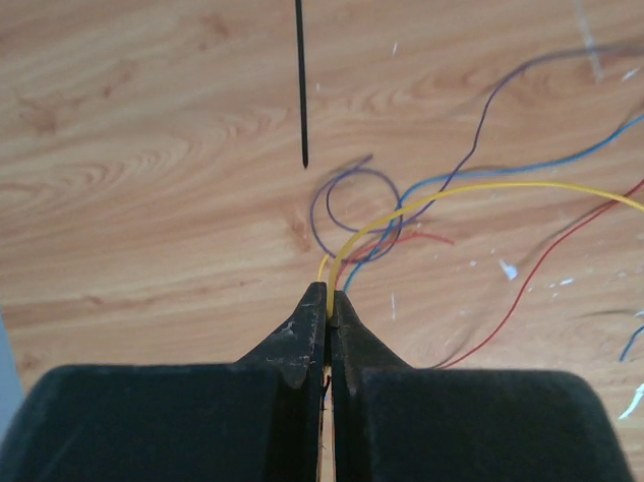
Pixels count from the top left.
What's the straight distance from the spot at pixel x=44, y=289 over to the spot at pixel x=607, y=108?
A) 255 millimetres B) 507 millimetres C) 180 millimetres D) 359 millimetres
B
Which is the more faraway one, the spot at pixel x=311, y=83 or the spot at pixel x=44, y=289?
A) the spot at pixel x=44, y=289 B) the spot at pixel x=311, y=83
A
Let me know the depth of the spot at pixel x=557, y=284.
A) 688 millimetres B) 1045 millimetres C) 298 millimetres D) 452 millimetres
C
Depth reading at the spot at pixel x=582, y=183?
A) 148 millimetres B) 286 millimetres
B
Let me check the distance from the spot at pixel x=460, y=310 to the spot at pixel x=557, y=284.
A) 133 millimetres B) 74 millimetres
B
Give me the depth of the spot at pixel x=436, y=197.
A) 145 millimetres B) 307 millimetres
B
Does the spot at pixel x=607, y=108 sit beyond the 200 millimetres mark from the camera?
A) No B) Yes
B
